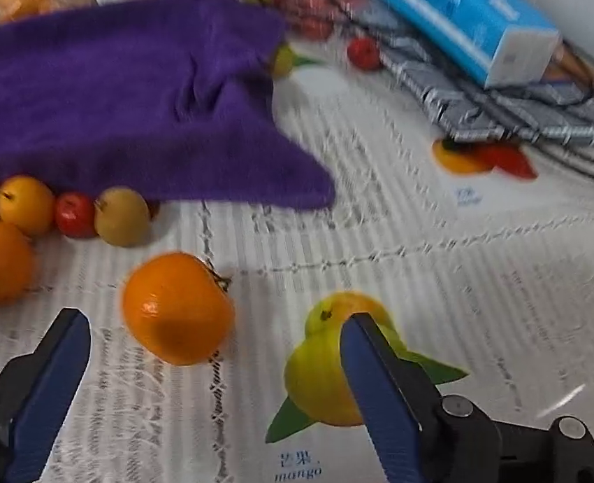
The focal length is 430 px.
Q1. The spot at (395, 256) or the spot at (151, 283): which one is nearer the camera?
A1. spot at (151, 283)

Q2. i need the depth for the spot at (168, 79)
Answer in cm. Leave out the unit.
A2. 28.4

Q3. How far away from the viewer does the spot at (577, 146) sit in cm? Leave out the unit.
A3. 27.8

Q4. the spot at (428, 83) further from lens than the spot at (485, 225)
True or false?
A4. True.

